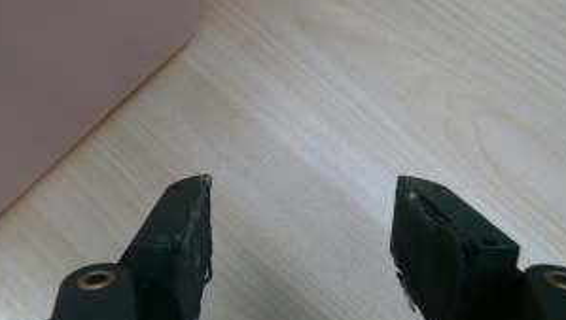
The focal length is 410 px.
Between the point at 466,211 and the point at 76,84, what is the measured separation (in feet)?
0.394

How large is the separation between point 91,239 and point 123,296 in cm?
8.6

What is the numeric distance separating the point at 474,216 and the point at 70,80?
12.1 centimetres

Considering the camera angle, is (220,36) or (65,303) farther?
(220,36)

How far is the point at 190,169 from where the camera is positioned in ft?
0.506

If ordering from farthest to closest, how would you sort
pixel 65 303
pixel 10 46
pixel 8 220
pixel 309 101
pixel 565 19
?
pixel 565 19, pixel 309 101, pixel 8 220, pixel 10 46, pixel 65 303

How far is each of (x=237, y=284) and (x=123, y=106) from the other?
0.272 feet

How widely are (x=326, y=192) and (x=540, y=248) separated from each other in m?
0.085

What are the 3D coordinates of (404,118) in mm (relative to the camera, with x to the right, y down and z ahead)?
(51, -17, 177)

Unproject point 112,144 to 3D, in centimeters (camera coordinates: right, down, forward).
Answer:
(-6.5, -0.6, 15.4)

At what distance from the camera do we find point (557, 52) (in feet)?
0.673

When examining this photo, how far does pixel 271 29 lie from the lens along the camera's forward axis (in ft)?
0.615

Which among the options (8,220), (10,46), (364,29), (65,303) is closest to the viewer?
(65,303)

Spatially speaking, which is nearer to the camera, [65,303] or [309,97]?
[65,303]

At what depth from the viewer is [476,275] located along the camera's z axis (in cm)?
7.2

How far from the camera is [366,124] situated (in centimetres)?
17.3

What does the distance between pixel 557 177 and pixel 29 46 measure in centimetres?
19.8

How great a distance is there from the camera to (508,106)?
18.7cm

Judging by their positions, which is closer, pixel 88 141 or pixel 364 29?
pixel 88 141

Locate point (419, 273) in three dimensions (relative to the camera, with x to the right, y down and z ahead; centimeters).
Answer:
(3.0, 2.5, 9.0)

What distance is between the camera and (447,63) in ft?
0.632

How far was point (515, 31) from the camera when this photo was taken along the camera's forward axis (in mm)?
207

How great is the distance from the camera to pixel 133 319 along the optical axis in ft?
0.190
